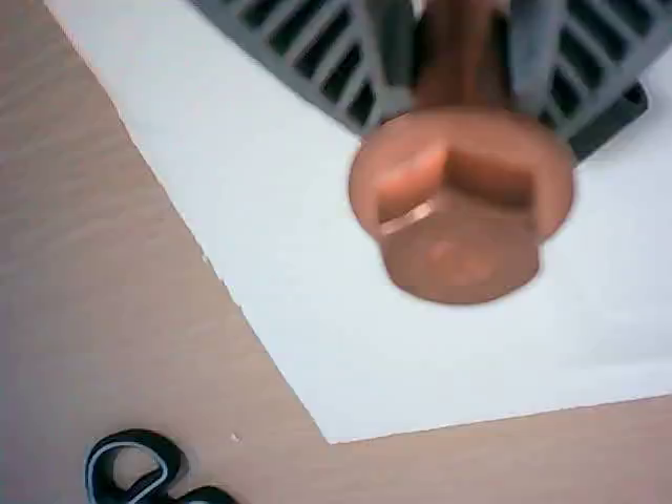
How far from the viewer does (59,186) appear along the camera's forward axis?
243 mm

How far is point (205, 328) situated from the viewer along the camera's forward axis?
0.815ft

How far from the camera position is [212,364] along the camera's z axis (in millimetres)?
250

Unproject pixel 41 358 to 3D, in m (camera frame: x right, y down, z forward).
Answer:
(-0.138, 0.055, 0.234)

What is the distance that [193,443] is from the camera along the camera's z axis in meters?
0.239

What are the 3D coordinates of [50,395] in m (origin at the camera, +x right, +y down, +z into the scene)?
(-0.130, 0.071, 0.228)

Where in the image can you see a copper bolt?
(462, 200)

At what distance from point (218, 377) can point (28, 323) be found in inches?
3.82

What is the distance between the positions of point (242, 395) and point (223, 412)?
0.49 inches

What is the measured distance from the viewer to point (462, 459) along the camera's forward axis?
249 millimetres

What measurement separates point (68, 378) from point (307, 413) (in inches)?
4.75

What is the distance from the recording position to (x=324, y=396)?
255 mm

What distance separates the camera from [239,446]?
0.804ft

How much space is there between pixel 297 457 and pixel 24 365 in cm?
14.2

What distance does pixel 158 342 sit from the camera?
24.8cm
